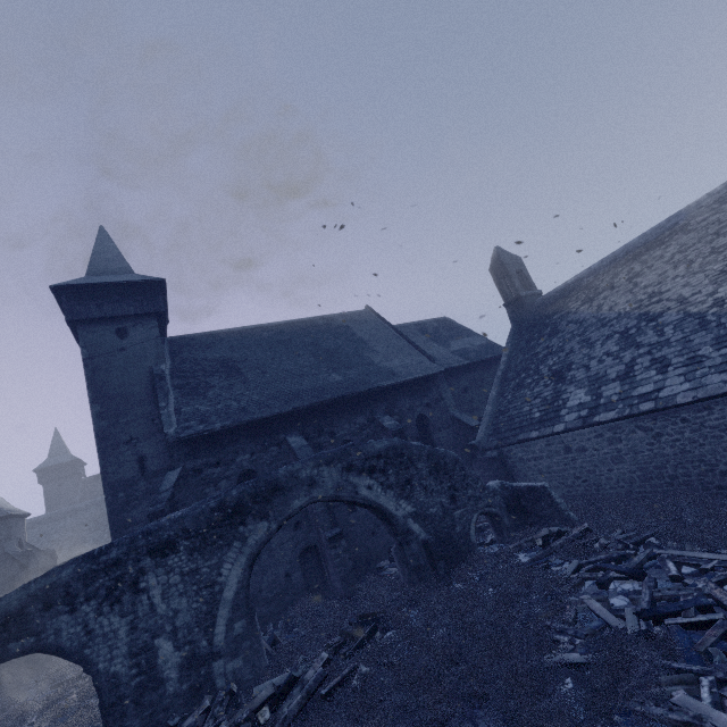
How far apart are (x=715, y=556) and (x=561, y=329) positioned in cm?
1103

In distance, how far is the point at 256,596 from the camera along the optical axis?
498 inches

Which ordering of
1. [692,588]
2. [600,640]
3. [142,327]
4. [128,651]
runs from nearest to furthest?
[600,640], [692,588], [128,651], [142,327]

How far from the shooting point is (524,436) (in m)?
14.8

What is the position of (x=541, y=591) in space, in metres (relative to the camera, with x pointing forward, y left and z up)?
(8.51, -4.16, -5.33)

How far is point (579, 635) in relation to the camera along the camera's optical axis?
21.1 feet

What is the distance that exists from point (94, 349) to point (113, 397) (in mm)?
2323

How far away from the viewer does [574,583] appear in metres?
8.20

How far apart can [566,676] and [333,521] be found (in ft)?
29.7

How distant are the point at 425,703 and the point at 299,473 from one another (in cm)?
602

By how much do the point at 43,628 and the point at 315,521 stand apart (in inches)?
308

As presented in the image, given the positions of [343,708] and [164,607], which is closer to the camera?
[343,708]

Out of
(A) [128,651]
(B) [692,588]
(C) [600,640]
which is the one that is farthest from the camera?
(A) [128,651]

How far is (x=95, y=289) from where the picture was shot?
1639cm

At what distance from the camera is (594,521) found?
1069 cm

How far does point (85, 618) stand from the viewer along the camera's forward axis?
8.00 m

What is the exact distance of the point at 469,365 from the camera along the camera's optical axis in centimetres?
2136

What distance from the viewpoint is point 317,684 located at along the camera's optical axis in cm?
738

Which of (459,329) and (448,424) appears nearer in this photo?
(448,424)

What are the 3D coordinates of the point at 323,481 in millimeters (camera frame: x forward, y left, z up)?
(10734, 1191, -3472)

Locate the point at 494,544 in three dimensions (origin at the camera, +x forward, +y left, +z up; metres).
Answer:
(12.64, -4.56, -6.30)

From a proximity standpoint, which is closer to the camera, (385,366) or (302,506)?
(302,506)

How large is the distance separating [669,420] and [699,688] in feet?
25.5
